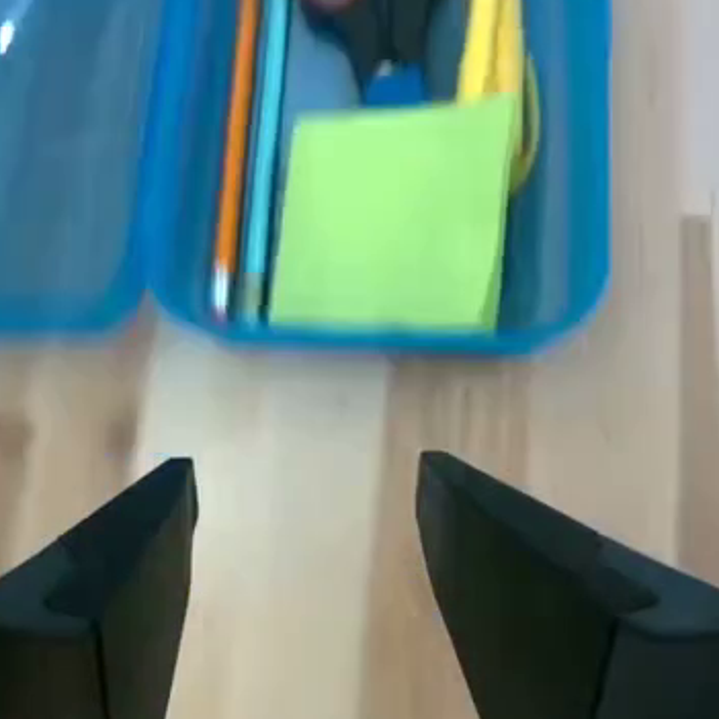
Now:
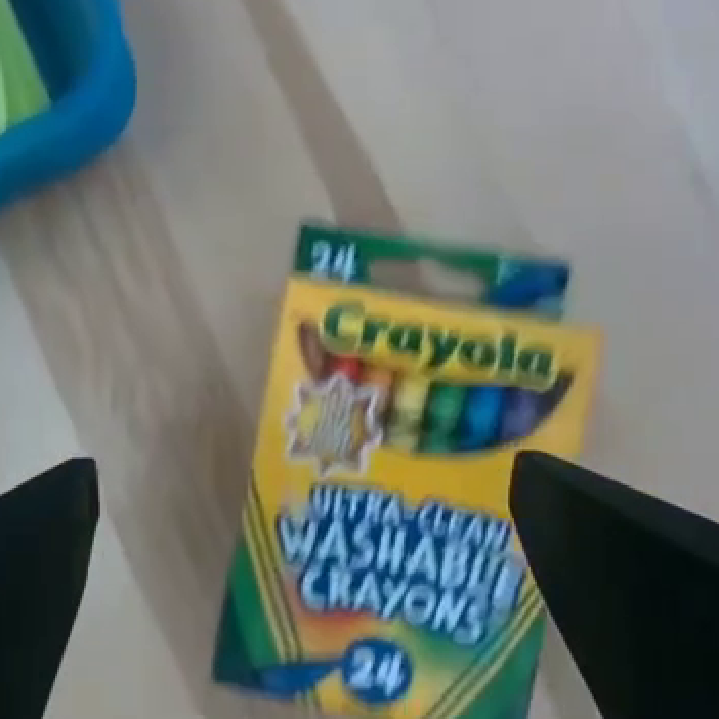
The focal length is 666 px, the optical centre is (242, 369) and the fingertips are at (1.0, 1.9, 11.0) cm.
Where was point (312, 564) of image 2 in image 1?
out of view
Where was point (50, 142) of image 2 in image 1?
[476, 348]
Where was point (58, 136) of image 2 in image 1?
[484, 347]
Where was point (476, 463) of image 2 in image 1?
out of view
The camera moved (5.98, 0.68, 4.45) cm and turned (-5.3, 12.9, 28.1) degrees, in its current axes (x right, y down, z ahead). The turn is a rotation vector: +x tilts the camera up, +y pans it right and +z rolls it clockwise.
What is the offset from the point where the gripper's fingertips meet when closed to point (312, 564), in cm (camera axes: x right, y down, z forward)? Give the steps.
Same point in image 1: out of view, so can't triangulate
Depth by eye ≈ 14.2 cm
Right of the camera = (x - centre x) × depth / focal length = (312 - 242) × 14.2 / 666 = 1.5 cm
Down from the camera = (y - centre y) × depth / focal length = (564 - 369) × 14.2 / 666 = 4.2 cm
Offset = (right, down, depth) - fingertips = (1.5, 4.2, 14.2) - (1.0, 1.9, 11.0) = (0.5, 2.3, 3.2) cm
Between the fingers? no
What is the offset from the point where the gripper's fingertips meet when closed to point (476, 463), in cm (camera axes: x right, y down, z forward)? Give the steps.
Same point in image 1: out of view, so can't triangulate
Depth by eye ≈ 13.9 cm
Right of the camera = (x - centre x) × depth / focal length = (476 - 242) × 13.9 / 666 = 4.9 cm
Down from the camera = (y - centre y) × depth / focal length = (463 - 369) × 13.9 / 666 = 2.0 cm
Offset = (right, down, depth) - fingertips = (4.9, 2.0, 13.9) - (1.0, 1.9, 11.0) = (3.9, 0.1, 2.9) cm
Between the fingers? no
